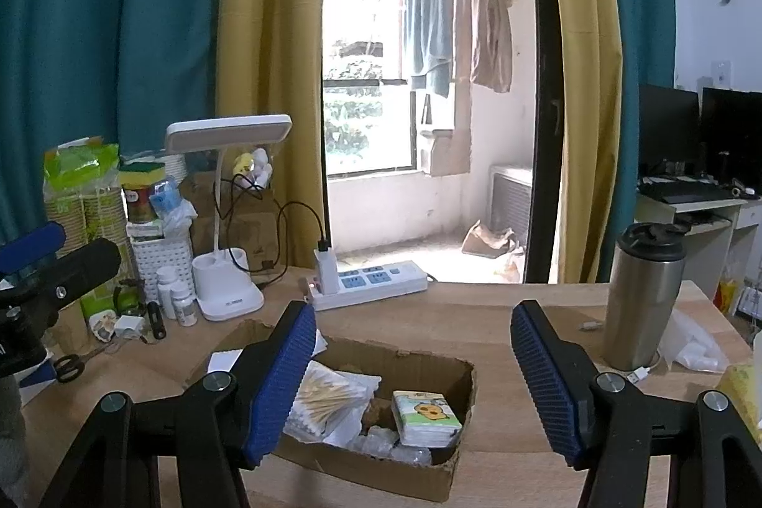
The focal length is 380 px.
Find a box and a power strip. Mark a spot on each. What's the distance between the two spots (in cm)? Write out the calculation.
Box: pixel (399, 369), depth ≈ 35.4 cm
Power strip: pixel (381, 281), depth ≈ 58.7 cm
Offset in the image plane ≈ 5.5 cm
Depth offset = 58.7 − 35.4 = 23.3 cm
Straight-line distance = √(offset in the image plane² + depth offset²) = √(5.5² + 23.3²) = 23.9 cm
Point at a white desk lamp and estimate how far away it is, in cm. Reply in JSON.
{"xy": [226, 290], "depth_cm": 53.7}
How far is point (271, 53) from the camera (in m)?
0.679
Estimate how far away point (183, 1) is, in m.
0.606
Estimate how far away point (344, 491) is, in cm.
25.4
